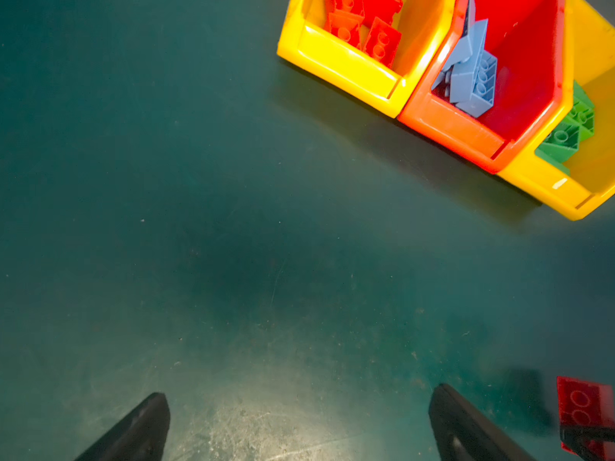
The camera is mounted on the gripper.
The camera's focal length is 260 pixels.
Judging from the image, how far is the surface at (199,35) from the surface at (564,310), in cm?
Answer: roughly 47.3 cm
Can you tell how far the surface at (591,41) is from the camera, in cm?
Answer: About 30.8 cm from the camera.
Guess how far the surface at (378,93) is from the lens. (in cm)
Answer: That's 23.8 cm.
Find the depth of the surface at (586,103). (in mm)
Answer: Somewhere near 311 mm.
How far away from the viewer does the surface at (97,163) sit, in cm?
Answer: 18.2 cm from the camera.
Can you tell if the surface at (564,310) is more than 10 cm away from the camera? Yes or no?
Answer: Yes
